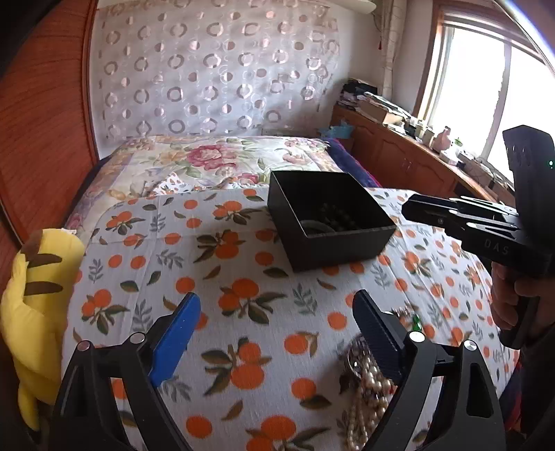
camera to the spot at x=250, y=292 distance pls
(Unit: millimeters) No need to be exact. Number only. 209
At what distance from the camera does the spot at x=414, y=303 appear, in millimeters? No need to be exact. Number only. 219
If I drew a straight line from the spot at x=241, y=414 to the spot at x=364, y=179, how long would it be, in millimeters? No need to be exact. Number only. 1163
